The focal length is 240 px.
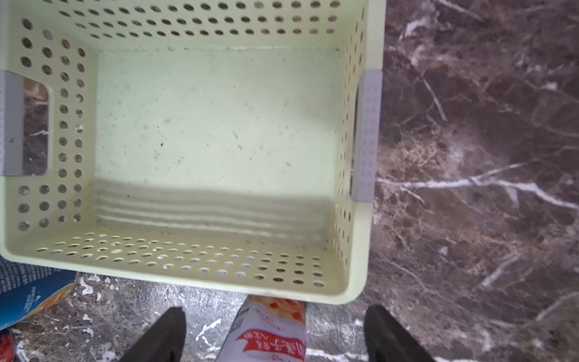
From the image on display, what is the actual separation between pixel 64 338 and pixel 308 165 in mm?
349

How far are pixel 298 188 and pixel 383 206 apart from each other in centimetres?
8.4

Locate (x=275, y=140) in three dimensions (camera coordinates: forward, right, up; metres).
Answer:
(0.244, -0.015, 0.038)

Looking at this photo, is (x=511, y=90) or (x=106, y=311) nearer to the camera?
(x=511, y=90)

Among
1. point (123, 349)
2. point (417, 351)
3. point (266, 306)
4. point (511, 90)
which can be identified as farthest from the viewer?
point (123, 349)

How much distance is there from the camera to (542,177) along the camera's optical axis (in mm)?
234

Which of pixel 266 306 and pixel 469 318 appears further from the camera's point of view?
pixel 469 318

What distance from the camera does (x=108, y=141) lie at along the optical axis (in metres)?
0.257

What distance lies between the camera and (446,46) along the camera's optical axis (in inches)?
9.34

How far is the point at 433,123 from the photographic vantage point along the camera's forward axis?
0.239 metres

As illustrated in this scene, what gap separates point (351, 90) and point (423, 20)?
11.1cm

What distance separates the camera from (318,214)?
245mm

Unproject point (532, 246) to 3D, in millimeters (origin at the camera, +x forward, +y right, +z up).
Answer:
(236, 222, -56)

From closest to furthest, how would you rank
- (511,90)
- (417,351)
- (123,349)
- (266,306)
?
(417,351) < (266,306) < (511,90) < (123,349)

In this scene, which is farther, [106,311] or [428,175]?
[106,311]

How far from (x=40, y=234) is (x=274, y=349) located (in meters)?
0.229

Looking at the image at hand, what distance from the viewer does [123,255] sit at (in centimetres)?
20.3

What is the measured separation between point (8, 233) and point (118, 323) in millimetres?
146

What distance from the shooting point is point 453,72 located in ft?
0.778

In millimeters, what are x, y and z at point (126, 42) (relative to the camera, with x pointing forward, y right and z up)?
(239, -171, 135)

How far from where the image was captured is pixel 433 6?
0.237m

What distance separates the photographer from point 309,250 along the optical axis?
0.791 ft

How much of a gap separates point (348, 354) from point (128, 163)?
0.993ft
